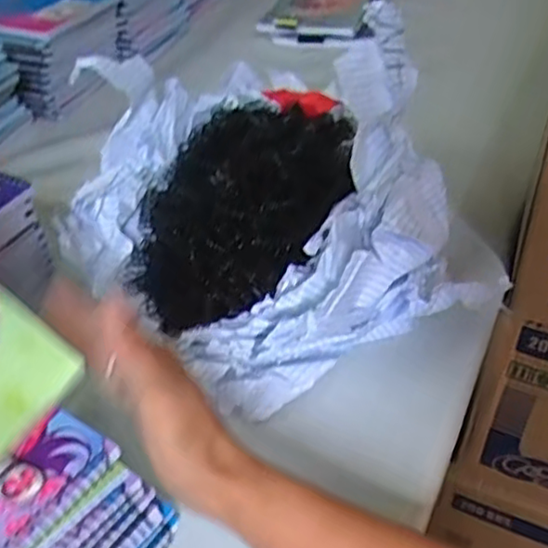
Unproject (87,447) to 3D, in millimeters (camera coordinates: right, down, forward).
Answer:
(-101, 94, 364)

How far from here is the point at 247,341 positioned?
1.545ft

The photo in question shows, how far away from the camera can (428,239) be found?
50.5cm

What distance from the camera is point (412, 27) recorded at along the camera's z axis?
3.889 ft

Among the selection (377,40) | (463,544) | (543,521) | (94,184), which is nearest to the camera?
(377,40)

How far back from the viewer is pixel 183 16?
103.3 cm

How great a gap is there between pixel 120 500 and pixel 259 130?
0.925ft

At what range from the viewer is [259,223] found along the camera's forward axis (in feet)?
1.616

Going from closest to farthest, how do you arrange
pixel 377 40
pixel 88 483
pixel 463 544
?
pixel 88 483, pixel 377 40, pixel 463 544

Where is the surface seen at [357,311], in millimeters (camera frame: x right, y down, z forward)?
(60, 27, 484)

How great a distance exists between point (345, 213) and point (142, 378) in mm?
226

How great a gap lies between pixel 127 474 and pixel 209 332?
14.2 centimetres

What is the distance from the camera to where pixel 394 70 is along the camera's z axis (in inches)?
18.62

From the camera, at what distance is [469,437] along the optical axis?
0.791 metres

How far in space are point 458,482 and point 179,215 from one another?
1.748 feet

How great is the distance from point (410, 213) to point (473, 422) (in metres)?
0.384

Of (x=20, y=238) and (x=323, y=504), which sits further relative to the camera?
(x=20, y=238)

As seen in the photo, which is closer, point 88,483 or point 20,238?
point 88,483

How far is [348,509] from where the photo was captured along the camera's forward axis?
1.083 ft

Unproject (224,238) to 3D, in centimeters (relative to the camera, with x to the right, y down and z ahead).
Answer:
(-3.9, -2.8, 52.5)

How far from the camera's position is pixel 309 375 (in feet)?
1.658

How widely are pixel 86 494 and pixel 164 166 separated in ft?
1.003

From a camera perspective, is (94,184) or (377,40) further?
(94,184)
